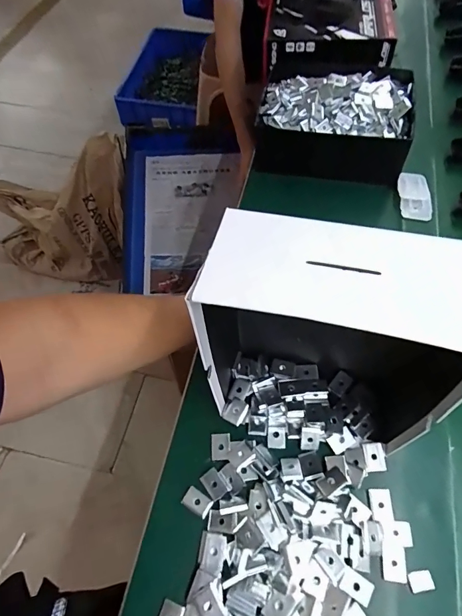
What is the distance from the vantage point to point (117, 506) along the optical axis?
934 millimetres

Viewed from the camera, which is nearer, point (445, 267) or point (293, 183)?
point (445, 267)

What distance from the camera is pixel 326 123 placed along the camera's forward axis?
599 millimetres

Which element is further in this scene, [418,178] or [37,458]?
[37,458]

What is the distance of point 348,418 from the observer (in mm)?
430

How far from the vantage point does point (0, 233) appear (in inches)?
60.02

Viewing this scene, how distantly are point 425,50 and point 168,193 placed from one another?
71.1 cm

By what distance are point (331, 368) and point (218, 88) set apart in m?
1.158

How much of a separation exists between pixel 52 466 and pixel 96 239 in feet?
2.271

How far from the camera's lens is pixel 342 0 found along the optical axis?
2.644ft

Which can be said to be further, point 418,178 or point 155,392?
point 155,392

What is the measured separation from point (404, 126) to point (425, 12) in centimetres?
57.3

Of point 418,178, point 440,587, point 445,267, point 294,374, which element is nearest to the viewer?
point 445,267

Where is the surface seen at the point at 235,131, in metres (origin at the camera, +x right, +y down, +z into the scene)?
(0.013, -0.511, 1.131)

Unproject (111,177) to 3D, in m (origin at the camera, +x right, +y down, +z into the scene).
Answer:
(-0.368, -0.403, 1.206)

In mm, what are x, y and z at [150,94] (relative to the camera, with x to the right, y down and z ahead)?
(-373, -987, 1804)

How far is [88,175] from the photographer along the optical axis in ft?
3.919

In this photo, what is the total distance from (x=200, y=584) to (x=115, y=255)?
110.6 cm

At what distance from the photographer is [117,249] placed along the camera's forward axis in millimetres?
1300

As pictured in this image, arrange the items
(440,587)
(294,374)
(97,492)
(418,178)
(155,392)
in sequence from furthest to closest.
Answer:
1. (155,392)
2. (97,492)
3. (418,178)
4. (294,374)
5. (440,587)

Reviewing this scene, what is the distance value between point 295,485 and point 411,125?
1.765 ft

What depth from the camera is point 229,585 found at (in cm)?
35.3

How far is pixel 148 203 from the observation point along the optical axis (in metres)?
1.154
